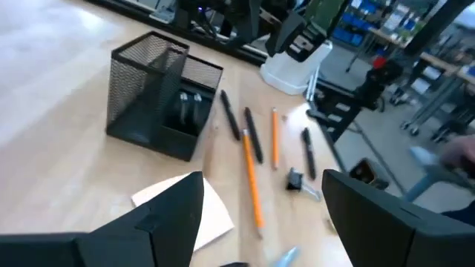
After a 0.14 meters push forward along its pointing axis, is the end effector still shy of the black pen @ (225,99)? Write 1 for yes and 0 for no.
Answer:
1
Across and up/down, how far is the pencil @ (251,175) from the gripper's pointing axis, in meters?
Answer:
The sideways and vertical offset from the gripper's axis to the pencil @ (251,175) is 0.004 meters to the right and 0.097 meters down.
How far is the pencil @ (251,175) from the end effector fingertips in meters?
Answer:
0.200 meters, roughly.
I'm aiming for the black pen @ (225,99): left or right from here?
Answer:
Looks like left.
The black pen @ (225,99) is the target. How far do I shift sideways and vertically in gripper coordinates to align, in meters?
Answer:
You'd move 0.037 meters to the left and 0.032 meters down.
